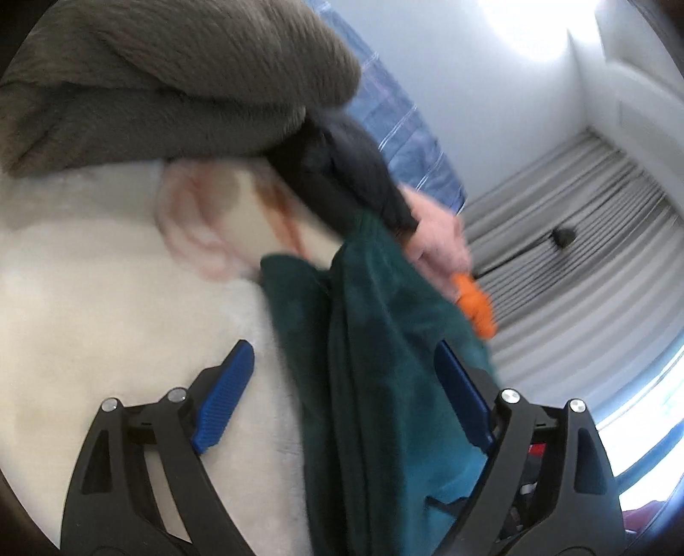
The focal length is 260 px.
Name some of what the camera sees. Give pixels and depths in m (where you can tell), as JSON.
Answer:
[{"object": "cream plush blanket", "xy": [107, 299]}, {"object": "folded brown fleece", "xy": [170, 86], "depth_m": 0.095}, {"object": "black garment", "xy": [351, 180], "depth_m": 0.252}]

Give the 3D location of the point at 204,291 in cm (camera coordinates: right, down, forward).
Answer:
(-6.9, 0.9, 11.8)

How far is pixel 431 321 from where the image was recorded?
138mm

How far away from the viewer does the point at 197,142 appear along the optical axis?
5.75 inches

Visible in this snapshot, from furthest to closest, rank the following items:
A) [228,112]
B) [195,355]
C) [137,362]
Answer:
[228,112] → [195,355] → [137,362]

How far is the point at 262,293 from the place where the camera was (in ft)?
0.476

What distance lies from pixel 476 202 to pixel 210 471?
1971mm

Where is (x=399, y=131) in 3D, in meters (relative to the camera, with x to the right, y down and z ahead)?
(0.248, -0.626, 1.008)

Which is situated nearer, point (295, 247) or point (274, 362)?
point (274, 362)

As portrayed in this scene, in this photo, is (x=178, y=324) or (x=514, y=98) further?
(x=514, y=98)

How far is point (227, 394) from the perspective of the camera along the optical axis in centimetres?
8.3

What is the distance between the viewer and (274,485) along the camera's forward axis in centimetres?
8.1

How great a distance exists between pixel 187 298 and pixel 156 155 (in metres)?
0.106

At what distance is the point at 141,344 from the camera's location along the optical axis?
0.079m

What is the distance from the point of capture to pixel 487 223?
1563 millimetres

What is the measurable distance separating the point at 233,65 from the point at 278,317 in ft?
0.470

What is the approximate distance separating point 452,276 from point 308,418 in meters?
0.438

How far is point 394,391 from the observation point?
0.092 meters
